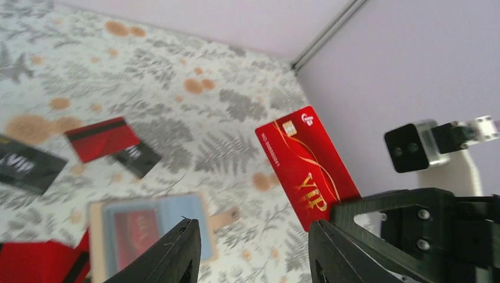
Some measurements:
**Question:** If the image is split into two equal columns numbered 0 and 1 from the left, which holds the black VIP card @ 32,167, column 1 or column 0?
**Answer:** Column 0.

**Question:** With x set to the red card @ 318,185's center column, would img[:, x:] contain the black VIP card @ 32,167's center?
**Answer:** No.

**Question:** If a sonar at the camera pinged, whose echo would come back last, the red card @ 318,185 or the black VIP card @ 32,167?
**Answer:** The black VIP card.

